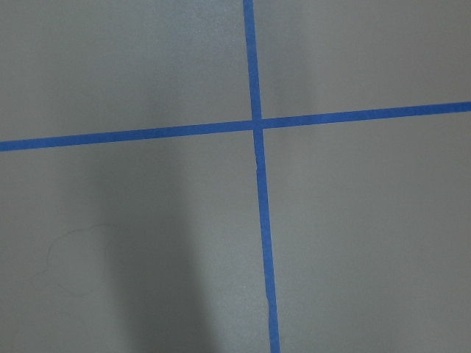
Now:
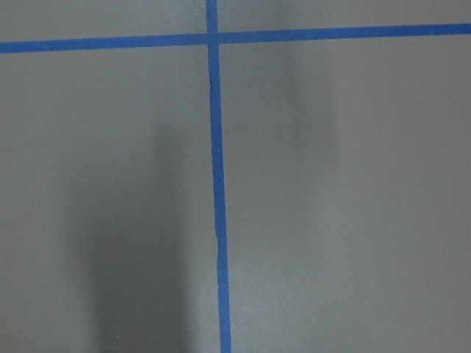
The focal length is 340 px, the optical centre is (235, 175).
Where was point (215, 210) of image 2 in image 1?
[265, 276]
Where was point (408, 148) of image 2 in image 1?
[433, 214]
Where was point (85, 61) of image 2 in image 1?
[145, 149]
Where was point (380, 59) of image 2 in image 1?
[406, 137]
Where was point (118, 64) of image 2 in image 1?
[174, 151]
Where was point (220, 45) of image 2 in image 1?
[264, 130]
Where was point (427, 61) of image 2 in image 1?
[448, 136]
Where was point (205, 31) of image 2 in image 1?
[250, 119]
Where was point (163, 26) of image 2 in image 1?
[213, 115]
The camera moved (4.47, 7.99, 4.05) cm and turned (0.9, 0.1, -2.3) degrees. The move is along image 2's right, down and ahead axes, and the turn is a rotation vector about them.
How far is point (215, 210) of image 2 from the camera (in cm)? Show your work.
In image 1: (265, 276)
Lens distortion: small
With the camera's turn undone = (265, 276) rotated by (-0.9, -0.1, 2.3) degrees = (260, 283)
Shift in y = 283 - 210 = 73 px
Pixels from centre = 283 - 175 = 108 px
Depth = (focal length * move down - pixels from centre * move ahead) / shift = (340 * 7.99 - 108 * 4.05) / 73 = (2716.6 - 437.4) / 73 = 2279.2 / 73 = 31.2 cm
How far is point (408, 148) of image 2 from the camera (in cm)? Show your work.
In image 1: (433, 214)
Lens distortion: small
With the camera's turn undone = (433, 214) rotated by (-0.9, -0.1, 2.3) degrees = (431, 227)
Shift in y = 227 - 148 = 79 px
Pixels from centre = 227 - 175 = 52 px
Depth = (focal length * move down - pixels from centre * move ahead) / shift = (340 * 7.99 - 52 * 4.05) / 79 = (2716.6 - 210.6) / 79 = 2506 / 79 = 31.7 cm
